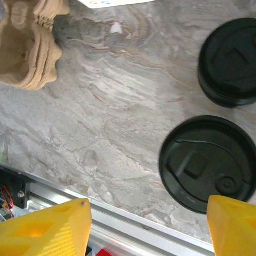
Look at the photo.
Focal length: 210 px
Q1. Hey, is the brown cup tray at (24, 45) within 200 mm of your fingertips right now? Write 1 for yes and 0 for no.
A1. 0

